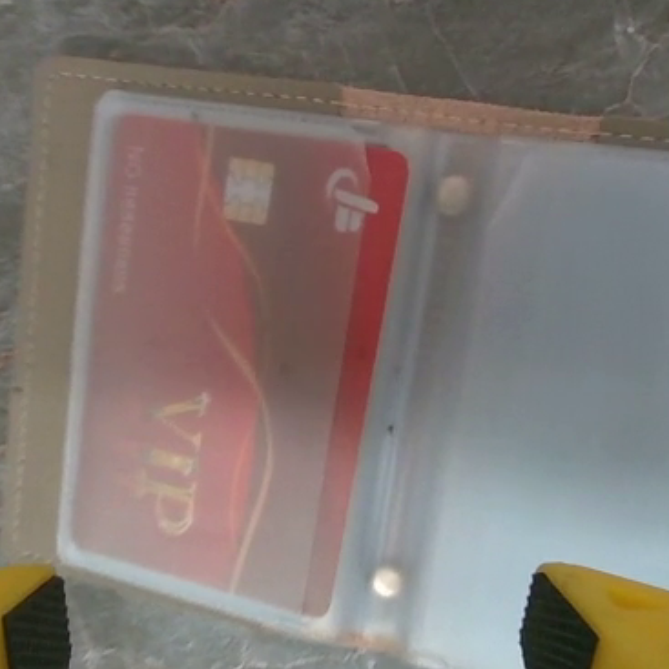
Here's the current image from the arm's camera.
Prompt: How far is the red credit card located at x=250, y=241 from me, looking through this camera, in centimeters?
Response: 12.7 cm.

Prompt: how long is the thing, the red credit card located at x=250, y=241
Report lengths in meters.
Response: 0.086 m.

